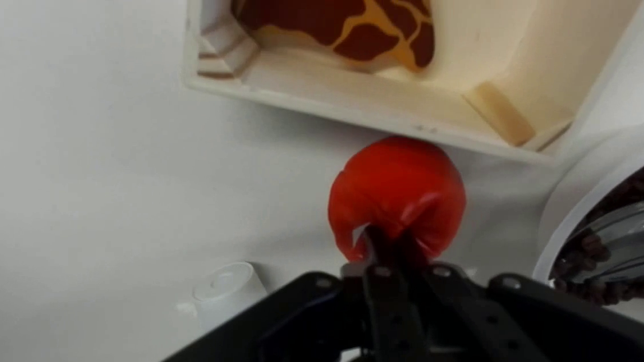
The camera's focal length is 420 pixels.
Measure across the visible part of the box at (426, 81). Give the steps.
True size ~ 13.2 cm
Endpoints: (184, 81), (597, 81)
Size in the image = 597 - 184 = 413 px
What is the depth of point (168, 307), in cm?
27.0
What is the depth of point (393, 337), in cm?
9.1
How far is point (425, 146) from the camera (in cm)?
18.0
